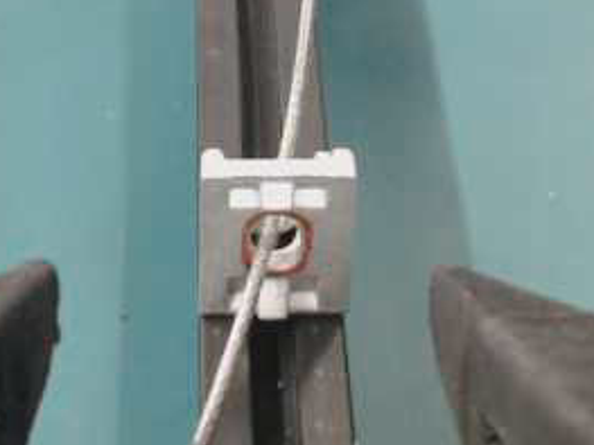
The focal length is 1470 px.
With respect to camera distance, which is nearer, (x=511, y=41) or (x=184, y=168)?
(x=184, y=168)

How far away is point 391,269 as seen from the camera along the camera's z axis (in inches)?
9.96

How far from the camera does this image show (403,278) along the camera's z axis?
0.825 feet

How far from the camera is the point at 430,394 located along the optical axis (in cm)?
23.5

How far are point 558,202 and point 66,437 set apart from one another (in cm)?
9.9

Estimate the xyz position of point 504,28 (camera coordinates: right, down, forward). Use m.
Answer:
(0.042, -0.039, 0.298)

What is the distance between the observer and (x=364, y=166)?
269 mm

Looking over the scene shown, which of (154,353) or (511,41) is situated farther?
(511,41)

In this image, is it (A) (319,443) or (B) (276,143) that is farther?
(B) (276,143)

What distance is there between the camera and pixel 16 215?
10.10 inches

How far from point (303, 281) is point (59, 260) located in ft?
0.235

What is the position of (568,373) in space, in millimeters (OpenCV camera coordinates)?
(20, 11, 108)

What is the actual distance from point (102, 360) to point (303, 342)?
54mm

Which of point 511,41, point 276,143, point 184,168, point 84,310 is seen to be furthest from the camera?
point 511,41

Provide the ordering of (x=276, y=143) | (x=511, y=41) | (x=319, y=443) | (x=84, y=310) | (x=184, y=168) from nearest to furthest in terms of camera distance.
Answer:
(x=319, y=443)
(x=276, y=143)
(x=84, y=310)
(x=184, y=168)
(x=511, y=41)

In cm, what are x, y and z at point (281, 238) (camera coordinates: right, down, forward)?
(-0.2, 0.2, 19.0)

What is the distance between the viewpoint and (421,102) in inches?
11.10

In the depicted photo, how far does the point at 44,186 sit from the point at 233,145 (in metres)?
0.057

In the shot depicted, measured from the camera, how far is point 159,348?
0.238 m

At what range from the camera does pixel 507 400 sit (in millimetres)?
119

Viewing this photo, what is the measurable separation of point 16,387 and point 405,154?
0.147 metres

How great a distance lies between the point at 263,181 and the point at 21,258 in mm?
85

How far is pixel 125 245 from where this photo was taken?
0.253 metres
